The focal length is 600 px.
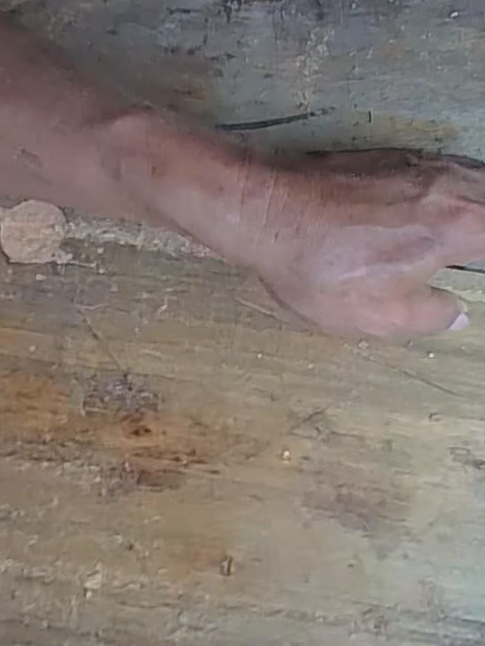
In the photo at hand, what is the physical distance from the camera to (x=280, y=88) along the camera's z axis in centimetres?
31.5

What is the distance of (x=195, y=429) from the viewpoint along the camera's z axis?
1.012ft

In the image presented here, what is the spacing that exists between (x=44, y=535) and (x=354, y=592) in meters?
0.142

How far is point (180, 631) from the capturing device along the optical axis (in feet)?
0.992

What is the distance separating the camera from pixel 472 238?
0.214 meters

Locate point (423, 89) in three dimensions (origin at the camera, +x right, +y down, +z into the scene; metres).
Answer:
(0.101, -0.131, 0.304)

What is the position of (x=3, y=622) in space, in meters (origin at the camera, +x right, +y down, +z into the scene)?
(-0.099, 0.122, 0.314)

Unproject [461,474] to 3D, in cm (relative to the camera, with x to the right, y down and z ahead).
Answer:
(10.3, 6.6, 28.8)

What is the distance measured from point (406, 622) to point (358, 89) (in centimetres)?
25.7

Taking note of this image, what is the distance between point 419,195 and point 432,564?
0.171m

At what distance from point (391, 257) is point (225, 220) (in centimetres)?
6.0

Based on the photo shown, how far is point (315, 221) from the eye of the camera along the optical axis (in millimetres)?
205

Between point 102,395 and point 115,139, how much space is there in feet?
0.472

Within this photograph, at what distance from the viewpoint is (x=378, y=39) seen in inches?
12.19

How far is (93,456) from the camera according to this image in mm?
315

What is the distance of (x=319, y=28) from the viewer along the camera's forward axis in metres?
0.316

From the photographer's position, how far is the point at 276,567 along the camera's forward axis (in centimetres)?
29.9

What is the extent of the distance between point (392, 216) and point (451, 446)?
133 millimetres
